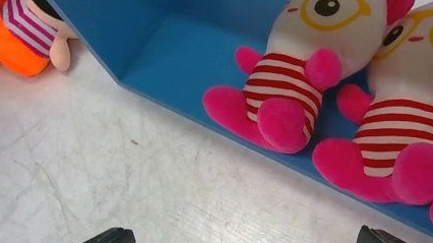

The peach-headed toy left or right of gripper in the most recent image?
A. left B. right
B
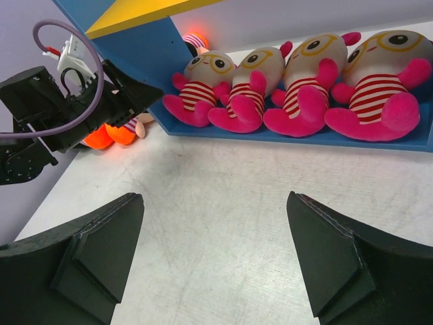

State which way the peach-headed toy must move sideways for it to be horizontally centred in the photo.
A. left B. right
A
